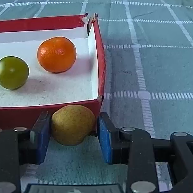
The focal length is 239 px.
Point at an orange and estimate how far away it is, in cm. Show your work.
Position in the image: (56, 54)
Edges: (38, 61), (76, 49)
Span in the image = sqrt((76 - 38)**2 + (61 - 49)**2) = 40 px
Physical span ~ 4.5 cm
Depth = focal length * physical span / span in the image = 239 * 4.5 / 40 = 26.9 cm
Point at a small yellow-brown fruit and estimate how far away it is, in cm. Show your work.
Position in the image: (72, 124)
Edges: (73, 104), (73, 145)
Span in the image = 145 - 104 = 41 px
Physical span ~ 2.4 cm
Depth = focal length * physical span / span in the image = 239 * 2.4 / 41 = 14.0 cm
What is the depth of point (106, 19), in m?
0.413
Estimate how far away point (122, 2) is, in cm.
50.6
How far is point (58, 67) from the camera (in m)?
0.262
